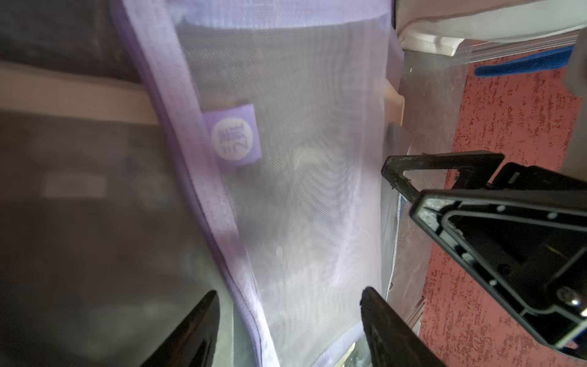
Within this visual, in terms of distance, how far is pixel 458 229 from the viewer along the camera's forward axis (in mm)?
103

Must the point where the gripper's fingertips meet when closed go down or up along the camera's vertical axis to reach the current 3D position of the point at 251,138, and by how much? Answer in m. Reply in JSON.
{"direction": "up", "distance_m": 0.067}

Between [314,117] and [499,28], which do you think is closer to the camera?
[314,117]

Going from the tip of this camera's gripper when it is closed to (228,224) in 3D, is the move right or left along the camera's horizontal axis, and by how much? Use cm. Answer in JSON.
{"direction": "left", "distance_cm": 2.5}

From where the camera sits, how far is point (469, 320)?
58.1 centimetres

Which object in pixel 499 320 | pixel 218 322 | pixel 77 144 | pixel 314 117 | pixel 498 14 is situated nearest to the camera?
pixel 77 144

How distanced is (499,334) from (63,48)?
2.896ft

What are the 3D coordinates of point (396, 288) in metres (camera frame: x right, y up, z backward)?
(0.201, -0.191, -0.392)

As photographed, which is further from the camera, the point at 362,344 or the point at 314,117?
the point at 362,344

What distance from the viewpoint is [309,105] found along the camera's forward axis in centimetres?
12.2

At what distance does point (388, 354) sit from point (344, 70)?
14.1 cm

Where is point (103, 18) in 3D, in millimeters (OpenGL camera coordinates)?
(-61, 50, -67)

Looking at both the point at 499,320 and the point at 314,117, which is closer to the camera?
the point at 314,117

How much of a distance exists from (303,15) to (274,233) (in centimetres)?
11.4

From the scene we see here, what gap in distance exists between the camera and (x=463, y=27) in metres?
0.206

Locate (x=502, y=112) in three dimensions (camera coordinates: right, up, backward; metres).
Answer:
(0.600, 0.186, -0.583)

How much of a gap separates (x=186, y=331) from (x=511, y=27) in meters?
0.337

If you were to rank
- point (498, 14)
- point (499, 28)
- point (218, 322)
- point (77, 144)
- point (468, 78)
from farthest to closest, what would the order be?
point (468, 78)
point (499, 28)
point (498, 14)
point (218, 322)
point (77, 144)

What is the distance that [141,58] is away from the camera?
5.9 cm

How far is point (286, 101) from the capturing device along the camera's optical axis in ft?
0.364

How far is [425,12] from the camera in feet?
0.672

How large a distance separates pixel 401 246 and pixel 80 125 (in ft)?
1.400

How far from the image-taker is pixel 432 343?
0.630m

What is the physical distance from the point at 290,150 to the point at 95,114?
0.272 feet

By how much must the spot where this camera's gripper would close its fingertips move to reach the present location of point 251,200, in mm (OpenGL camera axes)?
(-22, 41, -19)

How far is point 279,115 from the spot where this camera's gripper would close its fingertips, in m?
0.085

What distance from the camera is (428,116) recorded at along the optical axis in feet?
1.215
